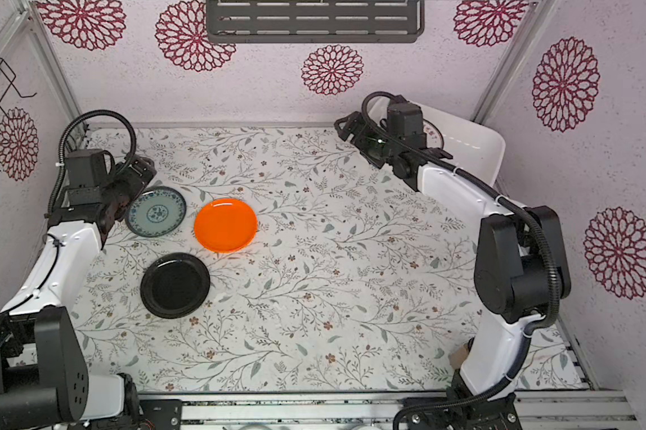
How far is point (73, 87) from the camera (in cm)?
117.7
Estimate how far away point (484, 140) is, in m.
1.171
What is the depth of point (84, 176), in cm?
66.6
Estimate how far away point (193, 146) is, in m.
1.199
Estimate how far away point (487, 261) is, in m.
0.538
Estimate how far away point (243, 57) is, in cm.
112.8
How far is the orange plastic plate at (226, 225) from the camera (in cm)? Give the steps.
Edges: (194, 225), (259, 225)
Physical span ≈ 16.0 cm
Span in pixels = 259 - 194 = 65 px
Focal length ≈ 420 px
Distance from the camera = focal length × physical span / span in pixels = 420 × 16.0 / 65 = 103.4 cm
